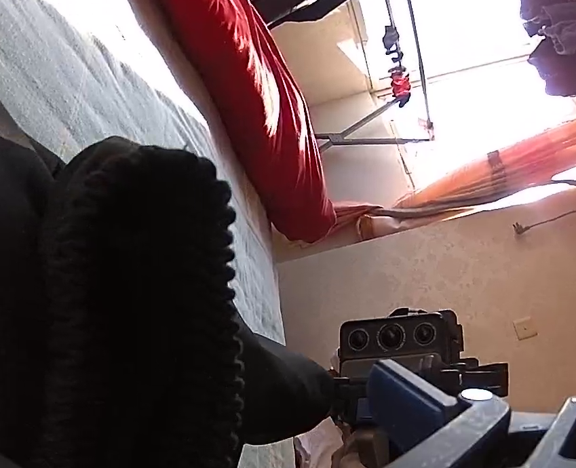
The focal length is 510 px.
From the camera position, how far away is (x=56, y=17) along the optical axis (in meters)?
0.37

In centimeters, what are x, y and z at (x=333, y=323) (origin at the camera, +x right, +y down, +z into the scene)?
(19.0, 36.3, 204.5)

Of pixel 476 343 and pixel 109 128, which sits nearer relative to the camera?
pixel 109 128

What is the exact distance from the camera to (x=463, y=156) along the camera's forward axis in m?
2.46

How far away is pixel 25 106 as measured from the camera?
294 millimetres

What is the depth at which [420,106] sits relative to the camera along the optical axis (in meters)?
2.76

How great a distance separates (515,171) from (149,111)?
2.00 metres

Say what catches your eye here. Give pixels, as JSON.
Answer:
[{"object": "ribbed elastic waistband", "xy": [136, 317]}]

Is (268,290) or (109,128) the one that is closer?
(109,128)

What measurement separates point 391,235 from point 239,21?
1577 mm

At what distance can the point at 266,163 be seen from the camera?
102.1cm

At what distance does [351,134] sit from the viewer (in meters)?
2.79

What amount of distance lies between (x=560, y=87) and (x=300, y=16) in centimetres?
116.5

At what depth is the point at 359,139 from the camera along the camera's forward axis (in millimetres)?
2740

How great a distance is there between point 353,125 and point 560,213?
50.38 inches

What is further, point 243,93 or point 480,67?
point 480,67

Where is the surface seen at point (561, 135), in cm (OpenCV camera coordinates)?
(126.7, -44.3, 205.0)

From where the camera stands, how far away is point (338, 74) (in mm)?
2920
